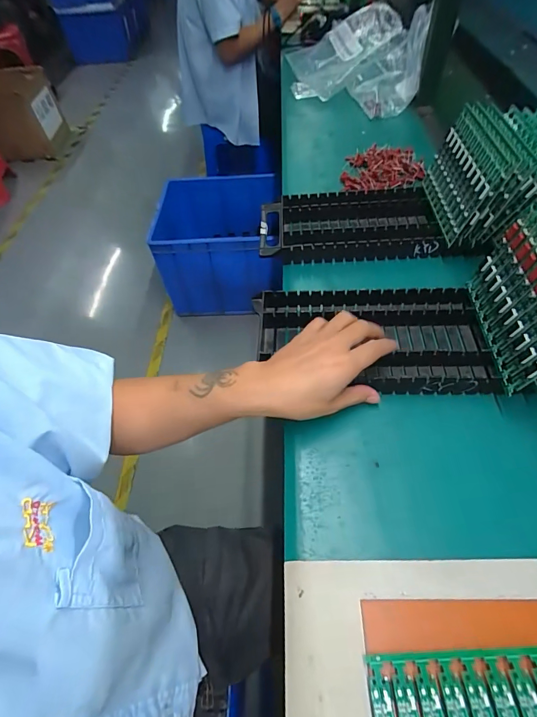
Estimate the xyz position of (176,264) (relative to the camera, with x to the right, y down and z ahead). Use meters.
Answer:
(-0.319, -0.327, 1.286)

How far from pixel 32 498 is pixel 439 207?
23.40 inches

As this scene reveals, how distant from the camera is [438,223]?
1.740ft

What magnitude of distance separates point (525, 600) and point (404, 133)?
848 millimetres

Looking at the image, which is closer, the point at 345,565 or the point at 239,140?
the point at 345,565

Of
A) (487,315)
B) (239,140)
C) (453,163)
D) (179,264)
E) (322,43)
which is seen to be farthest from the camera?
(239,140)

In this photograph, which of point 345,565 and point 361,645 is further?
point 345,565

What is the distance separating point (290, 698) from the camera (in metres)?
0.276

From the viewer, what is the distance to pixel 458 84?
0.937 meters

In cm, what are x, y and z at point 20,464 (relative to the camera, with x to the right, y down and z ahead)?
(-17.1, 7.3, 26.0)

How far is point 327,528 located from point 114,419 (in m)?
0.245

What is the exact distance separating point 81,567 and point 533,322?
445 mm

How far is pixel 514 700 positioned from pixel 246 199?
1499 mm

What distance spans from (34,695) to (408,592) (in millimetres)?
268

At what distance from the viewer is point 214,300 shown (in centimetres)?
141.1

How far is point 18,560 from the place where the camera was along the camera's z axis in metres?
0.234

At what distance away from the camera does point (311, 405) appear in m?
0.356

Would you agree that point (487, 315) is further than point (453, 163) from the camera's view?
No

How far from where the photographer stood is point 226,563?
0.499m

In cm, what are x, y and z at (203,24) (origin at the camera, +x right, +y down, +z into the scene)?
(-21.1, -109.4, 120.0)

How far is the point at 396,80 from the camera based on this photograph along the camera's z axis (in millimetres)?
847

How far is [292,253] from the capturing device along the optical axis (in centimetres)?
53.6

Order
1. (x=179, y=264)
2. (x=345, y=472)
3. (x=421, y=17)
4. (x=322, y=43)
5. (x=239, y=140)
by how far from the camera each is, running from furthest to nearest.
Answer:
(x=239, y=140)
(x=179, y=264)
(x=322, y=43)
(x=421, y=17)
(x=345, y=472)
